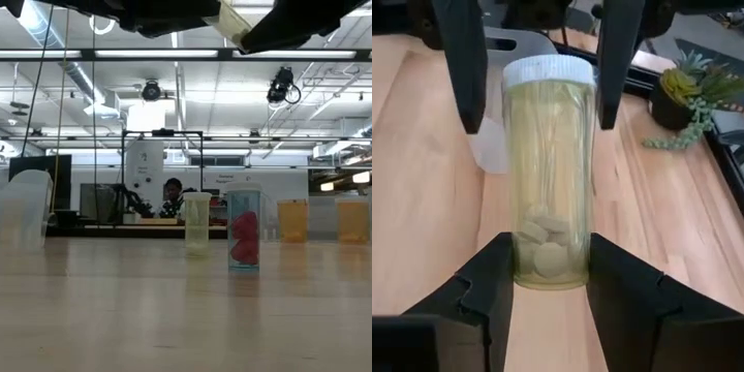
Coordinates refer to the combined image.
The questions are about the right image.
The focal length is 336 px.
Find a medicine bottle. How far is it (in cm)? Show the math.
Position in the image: (548, 177)
Endpoints: (549, 55), (549, 289)
Apparent size = 289 − 55 = 234 px
Actual size ≈ 6.4 cm
Distance = focal length × actual size / apparent size = 336 × 6.4 / 234 = 9.2 cm
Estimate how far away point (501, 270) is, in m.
0.077
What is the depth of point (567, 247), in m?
0.092
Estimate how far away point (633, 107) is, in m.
0.588
